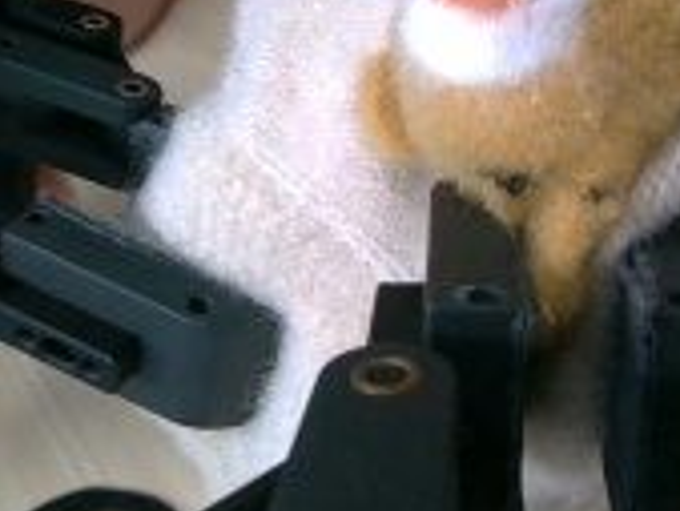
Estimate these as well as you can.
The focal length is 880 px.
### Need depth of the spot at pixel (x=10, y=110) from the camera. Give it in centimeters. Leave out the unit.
16.5

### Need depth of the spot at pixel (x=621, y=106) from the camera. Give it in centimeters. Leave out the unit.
8.3

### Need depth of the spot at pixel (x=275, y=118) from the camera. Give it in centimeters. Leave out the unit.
12.1

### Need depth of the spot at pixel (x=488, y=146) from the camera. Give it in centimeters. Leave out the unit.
8.8

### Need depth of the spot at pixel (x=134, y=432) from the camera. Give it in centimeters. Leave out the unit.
23.2

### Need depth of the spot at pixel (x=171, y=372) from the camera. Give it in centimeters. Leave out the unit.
12.8

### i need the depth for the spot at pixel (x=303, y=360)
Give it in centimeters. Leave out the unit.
12.3

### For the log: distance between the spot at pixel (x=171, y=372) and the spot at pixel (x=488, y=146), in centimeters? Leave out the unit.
6.2

